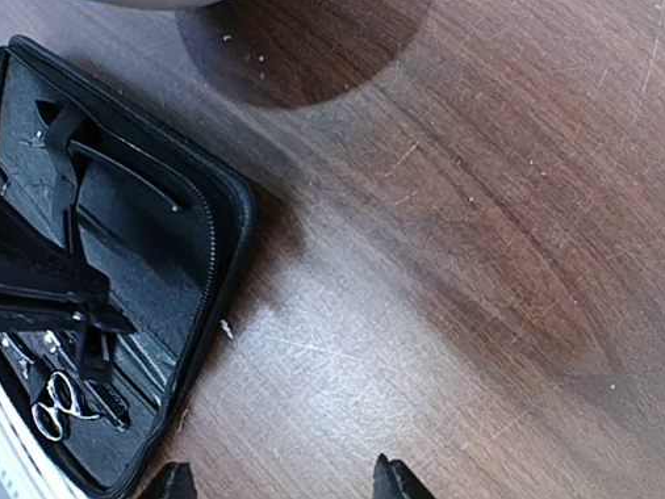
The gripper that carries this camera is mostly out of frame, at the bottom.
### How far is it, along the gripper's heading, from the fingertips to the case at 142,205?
Estimated 11.6 centimetres.

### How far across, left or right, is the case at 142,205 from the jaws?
It's 6.0 centimetres left.

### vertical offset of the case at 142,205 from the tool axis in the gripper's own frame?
It's 2.8 centimetres up in the gripper's frame.

